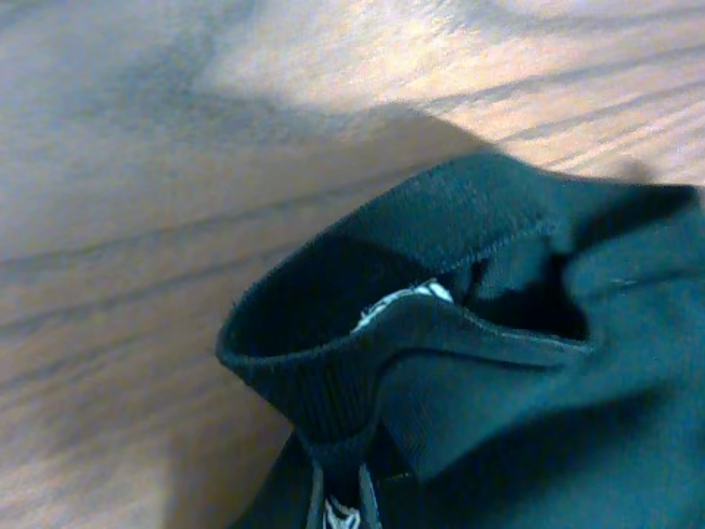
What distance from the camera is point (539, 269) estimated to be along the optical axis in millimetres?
135

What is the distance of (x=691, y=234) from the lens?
0.144 metres

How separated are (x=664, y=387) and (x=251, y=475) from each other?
11.9 centimetres

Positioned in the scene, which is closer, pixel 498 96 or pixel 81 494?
pixel 81 494

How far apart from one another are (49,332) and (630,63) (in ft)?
0.615

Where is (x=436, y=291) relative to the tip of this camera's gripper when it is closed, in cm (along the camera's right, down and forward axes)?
(2.5, -2.7, 2.8)

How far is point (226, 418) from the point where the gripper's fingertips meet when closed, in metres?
0.041

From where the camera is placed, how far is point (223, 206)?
0.129 m

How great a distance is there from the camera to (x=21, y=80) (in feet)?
0.411

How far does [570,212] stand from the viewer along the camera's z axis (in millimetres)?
138

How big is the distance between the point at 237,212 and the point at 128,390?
5.4 cm

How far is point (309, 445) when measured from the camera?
7.5 centimetres

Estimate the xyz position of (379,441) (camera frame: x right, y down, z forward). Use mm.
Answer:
(4, 28, 76)

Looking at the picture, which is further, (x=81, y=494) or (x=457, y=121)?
(x=457, y=121)

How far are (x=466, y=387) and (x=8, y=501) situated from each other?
11.8 centimetres

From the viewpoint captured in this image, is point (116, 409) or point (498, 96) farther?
point (498, 96)

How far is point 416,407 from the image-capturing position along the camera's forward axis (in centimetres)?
12.3

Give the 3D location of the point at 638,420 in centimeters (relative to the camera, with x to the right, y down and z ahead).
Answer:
(8.2, 4.5, 13.7)

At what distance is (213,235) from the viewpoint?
0.128 meters

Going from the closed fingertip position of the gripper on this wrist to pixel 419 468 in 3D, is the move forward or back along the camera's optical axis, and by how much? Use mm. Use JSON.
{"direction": "forward", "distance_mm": 29}

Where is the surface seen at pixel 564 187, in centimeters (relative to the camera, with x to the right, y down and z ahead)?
(6.2, -2.3, 14.1)

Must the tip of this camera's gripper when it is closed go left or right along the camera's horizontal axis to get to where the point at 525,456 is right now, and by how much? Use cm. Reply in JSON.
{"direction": "right", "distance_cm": 5.1}

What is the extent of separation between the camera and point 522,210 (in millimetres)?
127

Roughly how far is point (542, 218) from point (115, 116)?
4.71 inches
